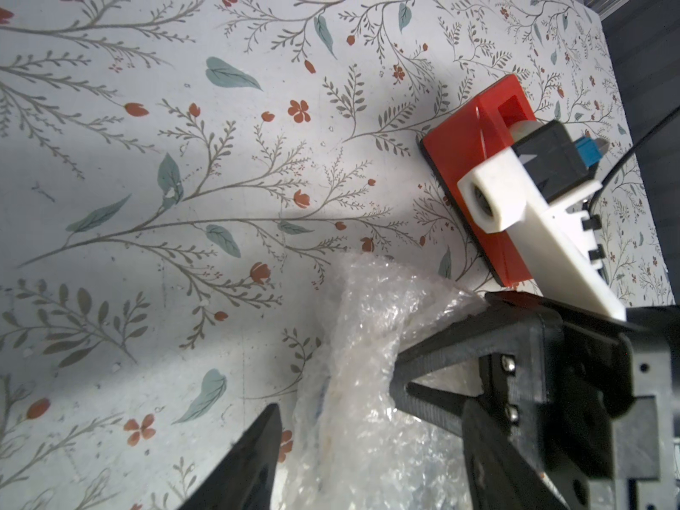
### State the lateral offset of the bubble wrap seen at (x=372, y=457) with respect to the gripper tips. Measure in meters.
0.001 to the right

### How far in front of the tool tip does the bubble wrap sit along the gripper's axis, ignoring sideways offset? Measure in meters. Number only.
0.014

### Give the up/down error between the gripper's forward axis and the bubble wrap, measured in the wrist camera view. Measure in meters.
0.047 down

